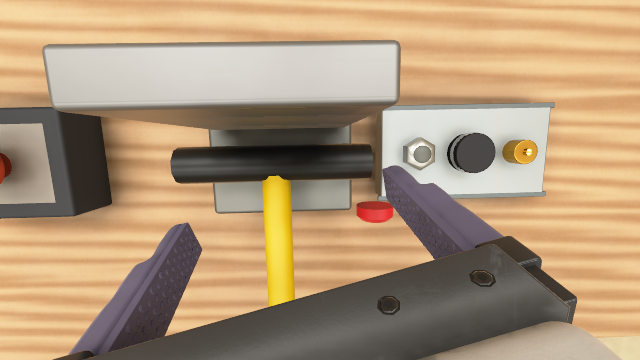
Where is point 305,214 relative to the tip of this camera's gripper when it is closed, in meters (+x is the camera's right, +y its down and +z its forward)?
(-0.002, 0.026, 0.182)

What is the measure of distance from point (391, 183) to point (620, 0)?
41.3 centimetres

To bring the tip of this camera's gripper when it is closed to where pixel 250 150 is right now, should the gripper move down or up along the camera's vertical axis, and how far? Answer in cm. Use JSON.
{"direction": "up", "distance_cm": 3.8}

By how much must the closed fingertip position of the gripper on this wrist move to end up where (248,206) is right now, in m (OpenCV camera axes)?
(-0.050, 0.008, 0.097)

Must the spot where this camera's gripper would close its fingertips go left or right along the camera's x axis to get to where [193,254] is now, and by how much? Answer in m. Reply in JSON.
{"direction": "left", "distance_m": 0.051}

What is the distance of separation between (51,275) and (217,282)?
207mm

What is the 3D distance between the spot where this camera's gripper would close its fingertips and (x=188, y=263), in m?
0.058

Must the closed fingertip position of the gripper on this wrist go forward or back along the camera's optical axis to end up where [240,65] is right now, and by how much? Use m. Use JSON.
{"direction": "back", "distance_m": 0.063}

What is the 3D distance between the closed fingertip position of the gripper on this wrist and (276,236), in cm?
5.8

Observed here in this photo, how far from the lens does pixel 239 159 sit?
0.189 metres

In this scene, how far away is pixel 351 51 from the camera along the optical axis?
0.089 metres

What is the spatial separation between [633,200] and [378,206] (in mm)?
398

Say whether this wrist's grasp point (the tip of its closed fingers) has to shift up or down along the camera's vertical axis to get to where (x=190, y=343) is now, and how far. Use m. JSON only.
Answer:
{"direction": "down", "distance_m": 0.019}

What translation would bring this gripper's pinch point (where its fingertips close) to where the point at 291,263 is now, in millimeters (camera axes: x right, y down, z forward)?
(-6, 49, 60)

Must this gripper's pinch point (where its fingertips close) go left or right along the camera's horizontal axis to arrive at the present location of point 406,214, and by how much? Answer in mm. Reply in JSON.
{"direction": "right", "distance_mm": 57}

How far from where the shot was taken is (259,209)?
24.9cm

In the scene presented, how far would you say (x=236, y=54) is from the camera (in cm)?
8.8

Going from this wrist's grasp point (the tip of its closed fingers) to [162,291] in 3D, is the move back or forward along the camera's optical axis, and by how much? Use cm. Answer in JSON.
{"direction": "back", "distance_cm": 4.1}

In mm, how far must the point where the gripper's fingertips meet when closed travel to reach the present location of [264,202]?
55

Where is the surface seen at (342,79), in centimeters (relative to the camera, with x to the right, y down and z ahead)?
(0.8, -3.4, 9.0)
